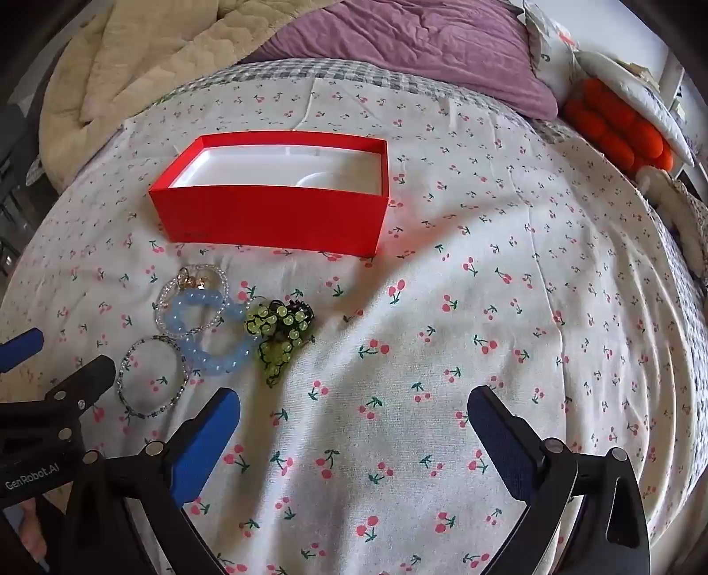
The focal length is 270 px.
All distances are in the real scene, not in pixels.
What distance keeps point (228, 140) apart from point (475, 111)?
1.215ft

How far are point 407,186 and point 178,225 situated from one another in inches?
8.44

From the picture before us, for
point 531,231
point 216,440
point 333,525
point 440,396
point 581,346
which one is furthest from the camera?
point 531,231

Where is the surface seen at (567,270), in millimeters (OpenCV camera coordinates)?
(228, -44, 225)

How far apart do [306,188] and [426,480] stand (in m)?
0.187

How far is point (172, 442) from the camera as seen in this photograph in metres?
0.064

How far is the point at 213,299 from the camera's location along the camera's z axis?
0.176 m

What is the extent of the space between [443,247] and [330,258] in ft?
0.278

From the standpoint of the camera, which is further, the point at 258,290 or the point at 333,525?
the point at 258,290

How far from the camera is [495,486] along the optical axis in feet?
0.422

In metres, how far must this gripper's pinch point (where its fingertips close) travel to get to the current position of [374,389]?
0.031

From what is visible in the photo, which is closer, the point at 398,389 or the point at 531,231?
the point at 398,389

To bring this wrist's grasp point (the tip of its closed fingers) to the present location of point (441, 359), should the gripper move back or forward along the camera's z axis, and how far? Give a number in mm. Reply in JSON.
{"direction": "forward", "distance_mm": 39}

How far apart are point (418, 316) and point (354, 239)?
7.0 centimetres

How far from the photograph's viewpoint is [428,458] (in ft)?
0.450

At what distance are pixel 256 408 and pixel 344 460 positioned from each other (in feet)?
0.192

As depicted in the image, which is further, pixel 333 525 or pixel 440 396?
pixel 440 396

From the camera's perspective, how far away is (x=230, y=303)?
0.578 ft

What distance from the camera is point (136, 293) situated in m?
0.169

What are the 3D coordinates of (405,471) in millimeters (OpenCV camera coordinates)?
(28, 90, 133)

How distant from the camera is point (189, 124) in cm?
28.4

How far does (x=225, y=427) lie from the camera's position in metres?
0.090

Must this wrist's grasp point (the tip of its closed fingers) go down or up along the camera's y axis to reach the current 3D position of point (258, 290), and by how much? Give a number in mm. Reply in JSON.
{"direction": "up", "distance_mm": 51}

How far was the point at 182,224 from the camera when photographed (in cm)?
17.6

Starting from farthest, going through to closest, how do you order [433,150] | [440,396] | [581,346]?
[433,150] > [581,346] > [440,396]

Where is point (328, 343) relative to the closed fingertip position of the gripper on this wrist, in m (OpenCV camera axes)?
(-0.017, -0.018, 0.026)

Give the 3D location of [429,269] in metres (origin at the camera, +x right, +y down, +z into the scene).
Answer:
(0.053, -0.030, 0.189)
